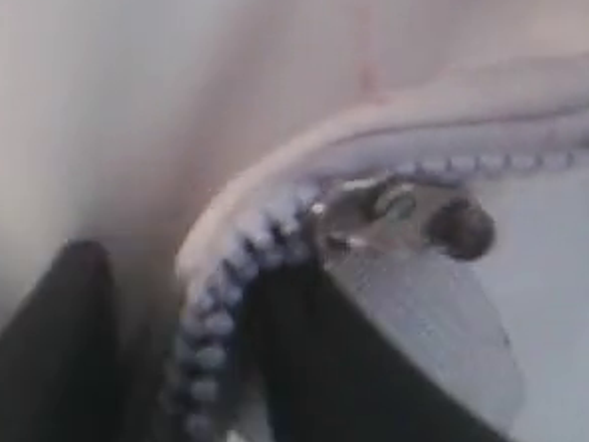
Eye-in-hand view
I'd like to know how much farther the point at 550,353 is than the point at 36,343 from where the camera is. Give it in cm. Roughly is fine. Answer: about 14 cm
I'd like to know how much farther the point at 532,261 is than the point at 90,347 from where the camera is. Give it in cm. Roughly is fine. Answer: about 12 cm
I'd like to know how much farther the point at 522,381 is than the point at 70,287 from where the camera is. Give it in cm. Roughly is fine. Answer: about 13 cm
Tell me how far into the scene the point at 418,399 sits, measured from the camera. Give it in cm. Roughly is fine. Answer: about 9 cm
